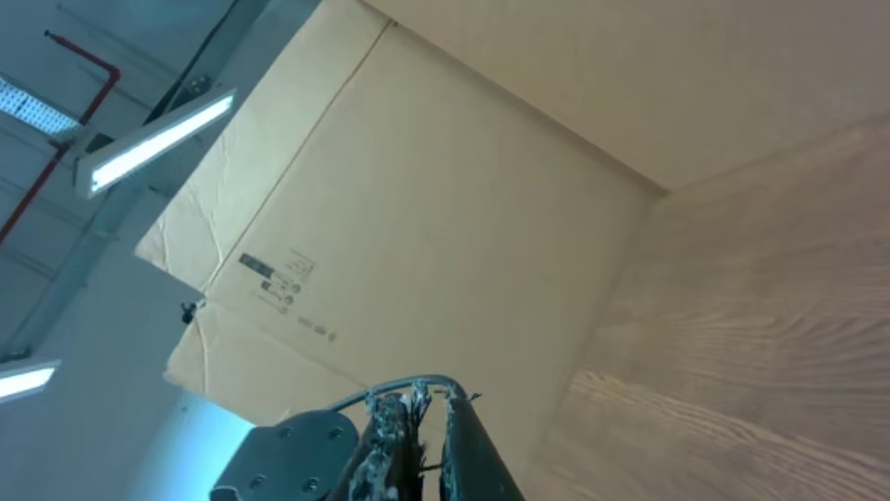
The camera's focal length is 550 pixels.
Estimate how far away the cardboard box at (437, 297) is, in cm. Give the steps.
True size ≈ 82.1 cm
Endpoints: (208, 155), (566, 377)
Apparent size = √((566 - 208)² + (377 - 155)²) = 421 px
Distance from the camera = focal length · true size / apparent size = 550 · 82.1 / 421 = 107.3 cm
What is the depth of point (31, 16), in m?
3.011
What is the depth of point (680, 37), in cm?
68.8
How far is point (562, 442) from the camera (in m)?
0.933
